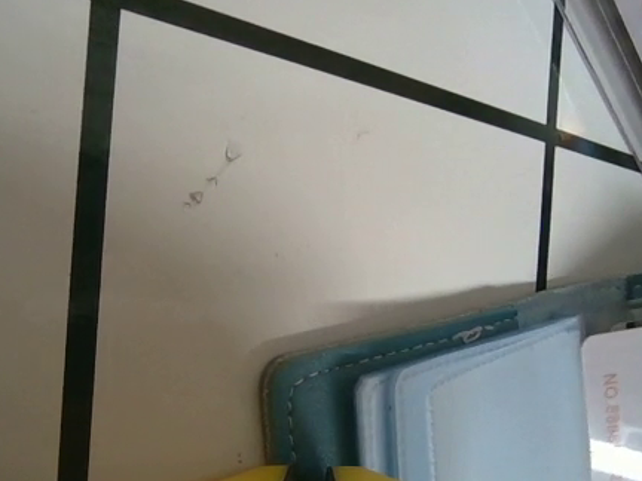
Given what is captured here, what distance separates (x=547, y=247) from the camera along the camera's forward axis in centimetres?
13.5

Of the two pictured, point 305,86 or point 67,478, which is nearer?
point 67,478

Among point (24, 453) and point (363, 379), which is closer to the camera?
point (24, 453)

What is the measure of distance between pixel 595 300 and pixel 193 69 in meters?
0.099

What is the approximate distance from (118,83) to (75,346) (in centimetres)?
3.5

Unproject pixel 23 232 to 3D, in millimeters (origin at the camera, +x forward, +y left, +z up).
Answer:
(72, 37, 1)

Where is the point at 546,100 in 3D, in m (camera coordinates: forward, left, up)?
(0.136, -0.050, 0.031)

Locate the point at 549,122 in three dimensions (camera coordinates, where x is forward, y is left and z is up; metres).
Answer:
(0.136, -0.052, 0.027)

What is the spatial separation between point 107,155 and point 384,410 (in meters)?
0.057

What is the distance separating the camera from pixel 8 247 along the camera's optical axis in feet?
0.232

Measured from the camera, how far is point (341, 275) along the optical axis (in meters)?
0.101

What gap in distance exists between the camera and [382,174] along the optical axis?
10.7cm

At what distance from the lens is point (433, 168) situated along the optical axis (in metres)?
0.114

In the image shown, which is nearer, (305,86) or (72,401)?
(72,401)

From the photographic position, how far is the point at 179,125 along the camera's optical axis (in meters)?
0.084

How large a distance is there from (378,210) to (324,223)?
12 mm

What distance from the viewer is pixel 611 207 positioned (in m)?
0.152

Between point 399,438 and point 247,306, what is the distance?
0.033m

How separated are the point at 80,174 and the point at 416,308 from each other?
6.4 centimetres

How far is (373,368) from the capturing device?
9.7 cm

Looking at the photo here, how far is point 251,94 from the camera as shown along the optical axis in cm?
9.1
